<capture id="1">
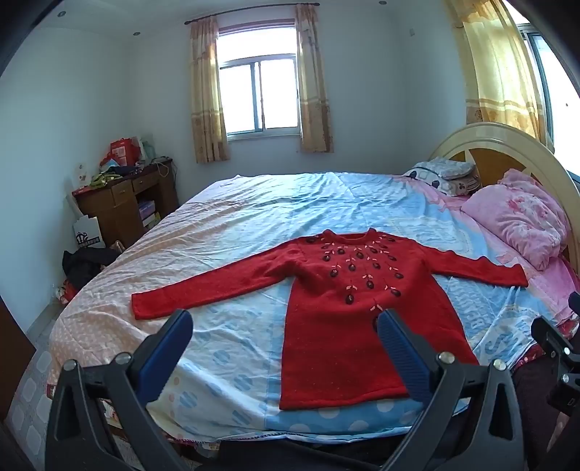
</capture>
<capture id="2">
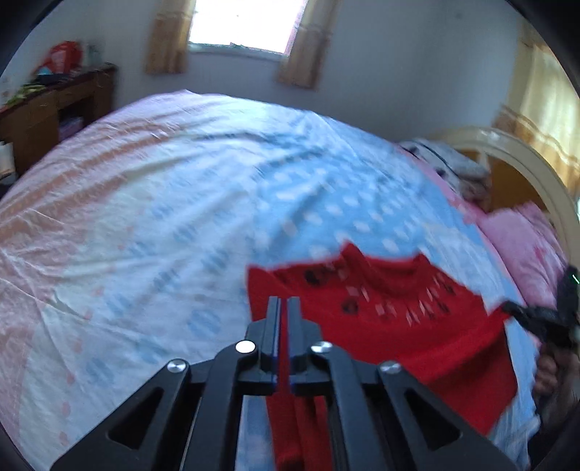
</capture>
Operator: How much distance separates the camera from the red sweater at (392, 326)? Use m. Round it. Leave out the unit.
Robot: 0.2
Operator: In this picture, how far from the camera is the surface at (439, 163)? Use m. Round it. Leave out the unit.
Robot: 1.0
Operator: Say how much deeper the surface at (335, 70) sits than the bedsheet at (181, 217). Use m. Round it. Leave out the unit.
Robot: 1.2
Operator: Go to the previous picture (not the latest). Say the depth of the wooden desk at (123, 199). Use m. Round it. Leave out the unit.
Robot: 1.5
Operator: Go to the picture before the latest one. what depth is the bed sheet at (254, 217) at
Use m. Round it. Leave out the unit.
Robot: 0.8
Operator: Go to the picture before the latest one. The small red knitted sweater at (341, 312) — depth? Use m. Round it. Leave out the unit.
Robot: 0.4
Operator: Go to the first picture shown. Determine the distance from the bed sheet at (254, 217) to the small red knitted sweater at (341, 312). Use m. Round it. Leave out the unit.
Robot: 0.6
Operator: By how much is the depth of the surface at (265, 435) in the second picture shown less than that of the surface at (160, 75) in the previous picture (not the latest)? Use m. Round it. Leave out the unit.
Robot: 1.7
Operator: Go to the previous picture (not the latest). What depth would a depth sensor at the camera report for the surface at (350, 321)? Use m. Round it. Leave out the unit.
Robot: 0.4
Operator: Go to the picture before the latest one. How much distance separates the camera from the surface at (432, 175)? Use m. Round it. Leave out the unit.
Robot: 1.3
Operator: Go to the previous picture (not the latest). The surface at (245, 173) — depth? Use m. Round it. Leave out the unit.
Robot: 2.4
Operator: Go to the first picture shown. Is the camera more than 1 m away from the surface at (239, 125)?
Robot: Yep.
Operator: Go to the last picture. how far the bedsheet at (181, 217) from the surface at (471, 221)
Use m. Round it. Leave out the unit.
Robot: 0.9
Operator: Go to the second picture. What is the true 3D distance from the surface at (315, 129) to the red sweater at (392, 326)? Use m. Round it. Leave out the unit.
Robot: 0.8
